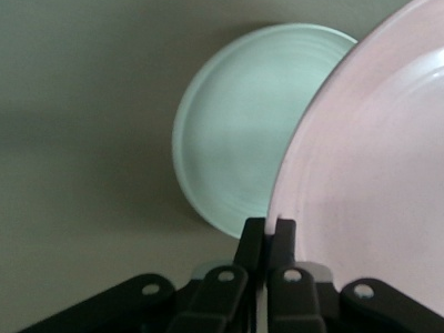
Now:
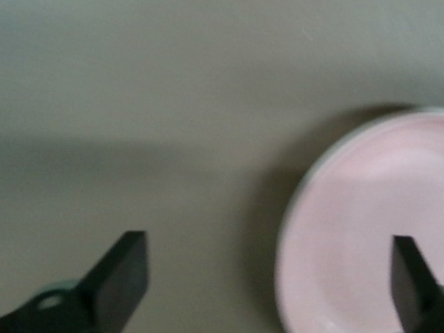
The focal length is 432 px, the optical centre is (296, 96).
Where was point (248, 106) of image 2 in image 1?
[139, 22]
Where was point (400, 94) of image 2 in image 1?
[276, 14]
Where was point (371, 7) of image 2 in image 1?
out of view
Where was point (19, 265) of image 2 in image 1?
out of view
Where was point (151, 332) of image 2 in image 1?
[65, 221]
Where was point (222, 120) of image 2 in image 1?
[116, 35]
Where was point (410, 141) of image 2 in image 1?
[281, 51]
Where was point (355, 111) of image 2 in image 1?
[237, 28]
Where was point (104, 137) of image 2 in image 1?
[7, 49]
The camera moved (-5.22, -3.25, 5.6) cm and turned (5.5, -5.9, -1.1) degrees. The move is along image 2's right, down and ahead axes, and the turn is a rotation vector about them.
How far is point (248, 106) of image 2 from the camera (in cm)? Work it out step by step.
Match in image 1: (139, 22)
Lens distortion: small
Corrected for the turn = (139, 22) rotated by (-5.5, 5.9, 1.1) degrees = (190, 63)
Parallax in x = 190 − 248 = -58 px
Pixels from centre = 190 − 296 = -106 px
Depth = (focal length × move right − pixels from centre × move ahead) ÷ parallax = (432 × (-5.22) − (-106) × 5.6) ÷ (-58) = (-2255.04 − (-593.6)) ÷ (-58) = -1661.44 ÷ (-58) = 28.6 cm
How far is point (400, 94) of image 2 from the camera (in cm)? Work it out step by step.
Match in image 1: (276, 14)
Lens distortion: small
Corrected for the turn = (276, 14) rotated by (-5.5, 5.9, 1.1) degrees = (322, 56)
Parallax in x = 322 − 400 = -78 px
Pixels from centre = 322 − 296 = 26 px
Depth = (focal length × move right − pixels from centre × move ahead) ÷ parallax = (432 × (-5.22) − 26 × 5.6) ÷ (-78) = (-2255.04 − 145.6) ÷ (-78) = -2400.64 ÷ (-78) = 30.8 cm
